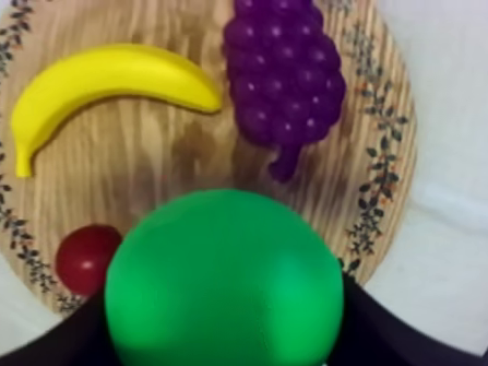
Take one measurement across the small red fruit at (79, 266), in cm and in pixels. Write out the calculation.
Real span ≈ 4.9 cm
Edge pixels: (70, 291), (97, 225)
Apparent span = √((97 - 70)² + (291 - 225)²) = 71 px
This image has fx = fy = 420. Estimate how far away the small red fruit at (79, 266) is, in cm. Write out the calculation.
Distance from the camera = focal length × real span / apparent span = 420 × 4.9 / 71 = 29.0 cm
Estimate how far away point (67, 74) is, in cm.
25.1
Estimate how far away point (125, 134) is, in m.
0.29
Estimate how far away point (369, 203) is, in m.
0.28
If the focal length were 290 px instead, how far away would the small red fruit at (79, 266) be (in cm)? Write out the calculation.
Distance from the camera = focal length × real span / apparent span = 290 × 4.9 / 71 = 20.0 cm
